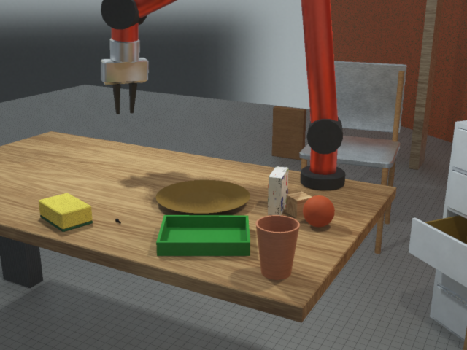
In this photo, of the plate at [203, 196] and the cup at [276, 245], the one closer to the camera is the cup.
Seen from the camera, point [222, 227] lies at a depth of one hundred twenty centimetres.
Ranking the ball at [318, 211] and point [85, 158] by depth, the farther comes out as point [85, 158].
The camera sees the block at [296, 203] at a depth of one hundred twenty-four centimetres.
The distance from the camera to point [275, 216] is one hundred two centimetres.
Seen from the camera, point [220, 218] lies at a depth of one hundred nineteen centimetres.
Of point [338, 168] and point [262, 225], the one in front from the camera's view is point [262, 225].
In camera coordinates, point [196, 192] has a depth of one hundred thirty-nine centimetres.
